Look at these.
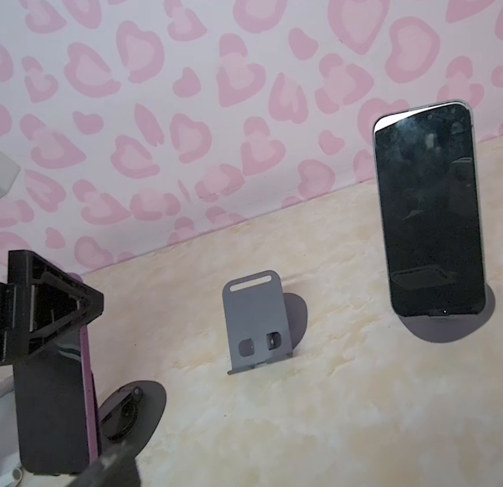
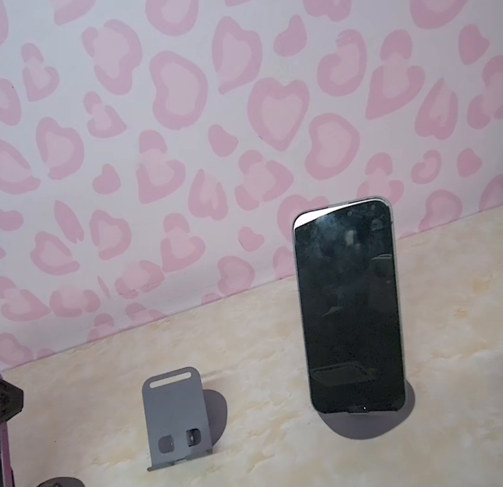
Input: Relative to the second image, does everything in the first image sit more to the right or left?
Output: Right.
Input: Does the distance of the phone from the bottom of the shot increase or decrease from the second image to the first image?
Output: Increase.
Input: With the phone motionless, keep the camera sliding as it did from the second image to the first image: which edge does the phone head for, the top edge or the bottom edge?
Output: The top edge.
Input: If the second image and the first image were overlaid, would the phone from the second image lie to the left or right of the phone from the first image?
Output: Left.
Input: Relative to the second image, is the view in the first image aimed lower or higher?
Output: Lower.
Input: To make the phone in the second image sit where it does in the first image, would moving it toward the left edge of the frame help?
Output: No.
